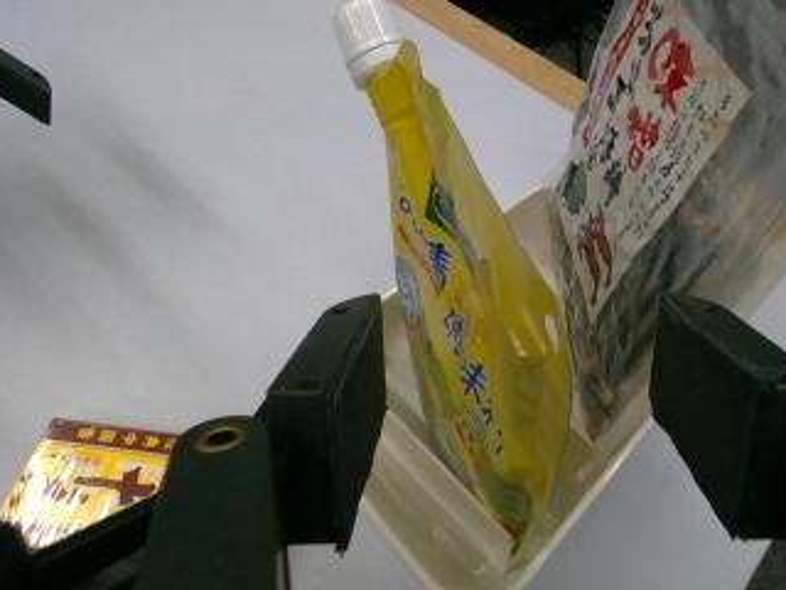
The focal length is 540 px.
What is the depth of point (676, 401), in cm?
9.2
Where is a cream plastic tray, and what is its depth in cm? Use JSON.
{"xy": [445, 534], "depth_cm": 26.8}
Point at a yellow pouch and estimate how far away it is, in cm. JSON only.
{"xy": [475, 296], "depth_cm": 16.8}
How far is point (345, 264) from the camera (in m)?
0.365
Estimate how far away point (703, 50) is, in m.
0.176
